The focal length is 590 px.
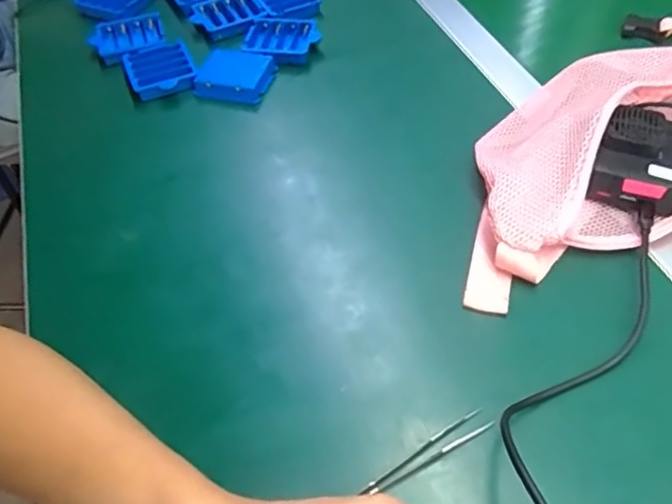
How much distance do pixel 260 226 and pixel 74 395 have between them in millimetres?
197

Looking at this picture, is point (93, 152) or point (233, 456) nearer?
point (233, 456)

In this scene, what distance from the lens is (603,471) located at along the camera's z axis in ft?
1.12

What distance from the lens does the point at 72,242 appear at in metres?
0.47

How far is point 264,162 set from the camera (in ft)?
1.69

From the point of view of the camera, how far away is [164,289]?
43.8 cm

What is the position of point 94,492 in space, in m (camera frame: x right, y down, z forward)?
(-0.116, 0.116, 0.289)

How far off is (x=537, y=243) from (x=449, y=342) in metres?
0.10

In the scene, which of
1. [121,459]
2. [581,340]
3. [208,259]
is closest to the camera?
[121,459]

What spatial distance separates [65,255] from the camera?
1.499 feet

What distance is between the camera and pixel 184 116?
0.56 metres

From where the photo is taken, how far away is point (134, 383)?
0.39 meters

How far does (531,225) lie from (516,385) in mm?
117

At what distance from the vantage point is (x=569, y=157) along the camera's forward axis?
0.44 metres

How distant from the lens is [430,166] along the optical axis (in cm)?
50.2

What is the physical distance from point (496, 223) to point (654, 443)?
17.2 cm

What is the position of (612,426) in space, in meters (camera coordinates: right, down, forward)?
(0.168, 0.106, 0.358)

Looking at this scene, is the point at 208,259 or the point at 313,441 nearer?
the point at 313,441

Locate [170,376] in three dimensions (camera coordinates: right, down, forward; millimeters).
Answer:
(-108, 81, 391)

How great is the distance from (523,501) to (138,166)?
394 mm

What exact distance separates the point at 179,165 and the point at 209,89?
10.1cm

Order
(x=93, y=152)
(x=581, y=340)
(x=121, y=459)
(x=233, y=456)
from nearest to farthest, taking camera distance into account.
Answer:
(x=121, y=459), (x=233, y=456), (x=581, y=340), (x=93, y=152)

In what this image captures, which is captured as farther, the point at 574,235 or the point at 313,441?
the point at 574,235
